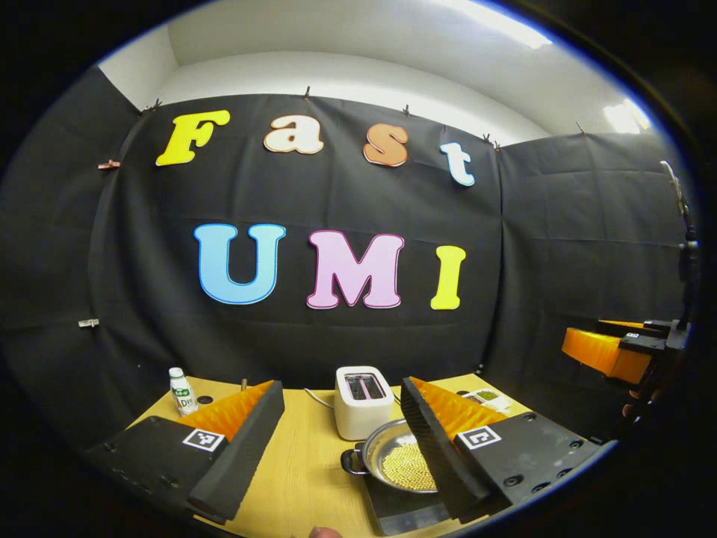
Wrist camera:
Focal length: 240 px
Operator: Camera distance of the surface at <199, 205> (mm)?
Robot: ~640 millimeters
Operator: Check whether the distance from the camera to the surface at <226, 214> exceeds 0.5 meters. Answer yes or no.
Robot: Yes
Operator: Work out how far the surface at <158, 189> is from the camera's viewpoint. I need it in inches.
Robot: ~22.7 inches
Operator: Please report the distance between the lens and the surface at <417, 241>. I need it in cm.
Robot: ~86.3 centimeters
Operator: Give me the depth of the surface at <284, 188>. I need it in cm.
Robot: ~72.4 centimeters
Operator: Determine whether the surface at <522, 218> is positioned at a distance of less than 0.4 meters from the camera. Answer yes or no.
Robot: No
